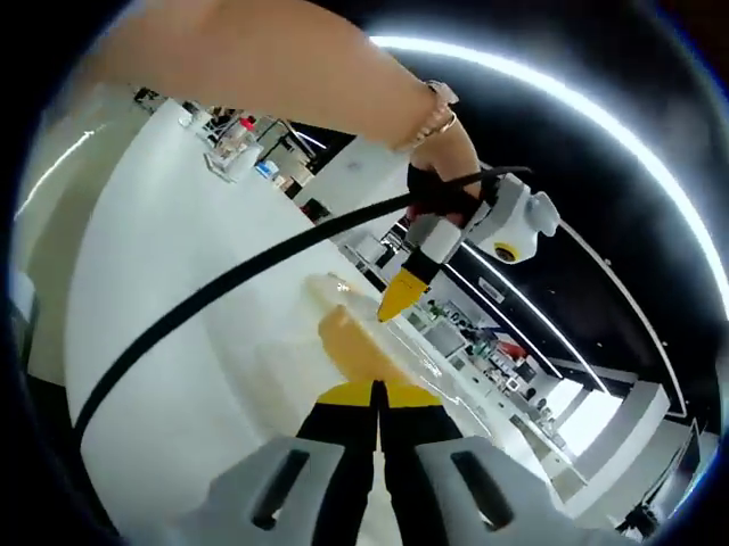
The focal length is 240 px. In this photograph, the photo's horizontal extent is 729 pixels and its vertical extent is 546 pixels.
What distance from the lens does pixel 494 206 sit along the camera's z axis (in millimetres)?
180

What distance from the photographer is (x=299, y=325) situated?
245 millimetres

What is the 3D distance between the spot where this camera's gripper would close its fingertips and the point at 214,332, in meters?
0.122

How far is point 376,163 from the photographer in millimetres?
3140

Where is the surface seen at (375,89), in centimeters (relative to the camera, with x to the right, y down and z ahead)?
(-0.3, -12.4, 12.4)

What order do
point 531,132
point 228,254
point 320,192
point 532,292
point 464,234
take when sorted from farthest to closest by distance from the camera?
point 532,292
point 320,192
point 531,132
point 228,254
point 464,234

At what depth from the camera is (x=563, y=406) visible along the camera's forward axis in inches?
164.79

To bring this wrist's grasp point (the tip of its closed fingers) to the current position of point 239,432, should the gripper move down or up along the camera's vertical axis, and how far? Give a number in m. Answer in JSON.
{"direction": "down", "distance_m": 0.022}

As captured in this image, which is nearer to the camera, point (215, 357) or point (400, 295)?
point (215, 357)

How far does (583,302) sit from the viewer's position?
108.10 inches

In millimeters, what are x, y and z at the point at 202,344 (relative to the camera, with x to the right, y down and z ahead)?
(-107, 41, 112)

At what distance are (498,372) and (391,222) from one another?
3929 mm

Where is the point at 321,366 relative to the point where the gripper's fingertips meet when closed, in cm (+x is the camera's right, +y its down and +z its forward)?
(-6.5, 3.0, 8.3)

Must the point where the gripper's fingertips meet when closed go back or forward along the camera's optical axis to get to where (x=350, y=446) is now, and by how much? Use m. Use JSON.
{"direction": "back", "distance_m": 0.069}

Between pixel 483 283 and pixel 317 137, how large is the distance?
4.818 m

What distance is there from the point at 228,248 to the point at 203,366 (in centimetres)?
18.3

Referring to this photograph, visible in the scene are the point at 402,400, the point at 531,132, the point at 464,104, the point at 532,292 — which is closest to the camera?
the point at 402,400

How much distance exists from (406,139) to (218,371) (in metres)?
0.203

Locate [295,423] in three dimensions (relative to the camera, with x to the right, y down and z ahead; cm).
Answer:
(-5.2, 9.2, 12.3)

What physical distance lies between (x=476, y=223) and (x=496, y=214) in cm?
1.9

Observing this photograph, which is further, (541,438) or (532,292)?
(532,292)

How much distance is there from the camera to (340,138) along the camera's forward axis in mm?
3657

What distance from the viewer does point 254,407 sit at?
0.357 ft

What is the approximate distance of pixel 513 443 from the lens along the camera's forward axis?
1.716 ft

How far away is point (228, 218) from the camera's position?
0.310 metres

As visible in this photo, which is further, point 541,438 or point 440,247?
point 541,438

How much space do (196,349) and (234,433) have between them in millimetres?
54
